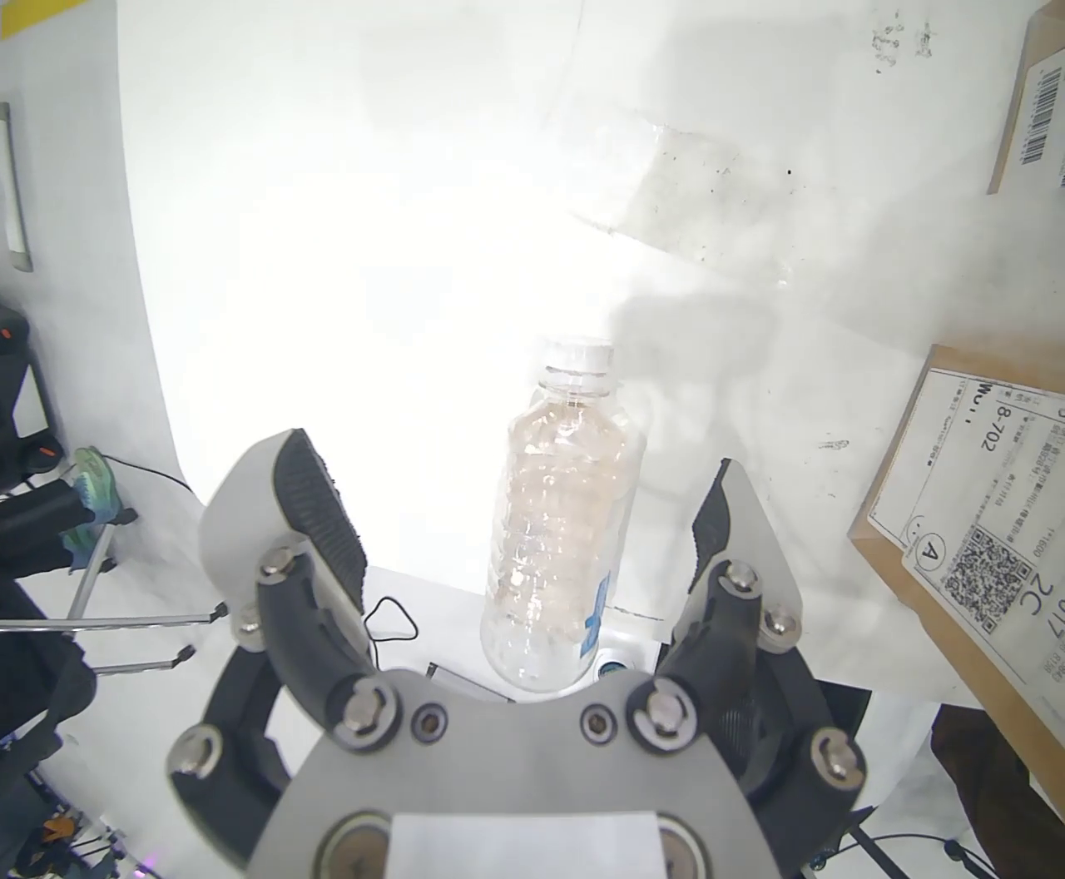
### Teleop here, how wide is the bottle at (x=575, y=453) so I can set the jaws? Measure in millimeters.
A gripper closing on the bottle at (x=575, y=453) needs an opening of about 63 millimeters.

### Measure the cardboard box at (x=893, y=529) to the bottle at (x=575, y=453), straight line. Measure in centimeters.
The cardboard box at (x=893, y=529) and the bottle at (x=575, y=453) are 15 centimeters apart.

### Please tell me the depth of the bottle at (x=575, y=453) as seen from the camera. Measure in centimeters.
The bottle at (x=575, y=453) lies at roughly 18 centimeters from the camera.

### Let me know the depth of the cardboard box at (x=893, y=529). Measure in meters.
Looking through the camera, the cardboard box at (x=893, y=529) is about 0.17 meters away.

